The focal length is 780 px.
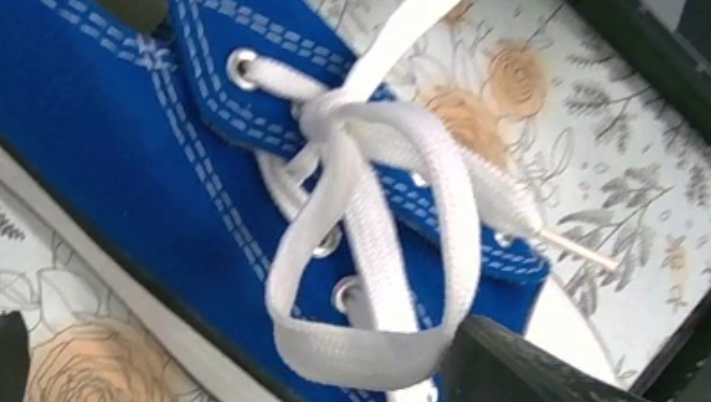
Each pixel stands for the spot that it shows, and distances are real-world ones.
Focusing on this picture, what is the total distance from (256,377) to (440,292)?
50mm

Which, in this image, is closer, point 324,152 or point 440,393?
point 324,152

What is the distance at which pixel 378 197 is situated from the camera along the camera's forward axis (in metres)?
0.17

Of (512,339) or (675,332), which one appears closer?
(512,339)

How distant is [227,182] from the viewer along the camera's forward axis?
16.5cm

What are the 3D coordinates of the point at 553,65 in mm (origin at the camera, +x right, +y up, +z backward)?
(73, 50, -306)

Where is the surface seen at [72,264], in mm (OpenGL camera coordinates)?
(-72, -16, -189)

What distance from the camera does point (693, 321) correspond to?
319mm

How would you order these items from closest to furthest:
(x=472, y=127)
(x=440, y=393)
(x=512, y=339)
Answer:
(x=512, y=339) < (x=440, y=393) < (x=472, y=127)

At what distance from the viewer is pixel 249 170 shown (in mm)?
168

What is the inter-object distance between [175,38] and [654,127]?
233 millimetres

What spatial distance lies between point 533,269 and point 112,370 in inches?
4.47

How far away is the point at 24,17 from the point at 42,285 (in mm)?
70

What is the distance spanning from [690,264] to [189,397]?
218 millimetres

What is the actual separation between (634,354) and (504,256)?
0.384 ft

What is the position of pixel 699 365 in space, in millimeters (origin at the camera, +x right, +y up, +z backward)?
(130, -63, -313)

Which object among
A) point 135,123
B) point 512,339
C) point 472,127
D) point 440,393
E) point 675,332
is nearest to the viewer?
point 512,339

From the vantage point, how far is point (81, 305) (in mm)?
188

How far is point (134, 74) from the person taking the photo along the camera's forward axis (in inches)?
6.01

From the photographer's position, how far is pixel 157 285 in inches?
6.81

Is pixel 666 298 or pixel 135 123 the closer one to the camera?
pixel 135 123

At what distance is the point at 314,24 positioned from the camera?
7.10 inches

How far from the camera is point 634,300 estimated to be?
11.93 inches
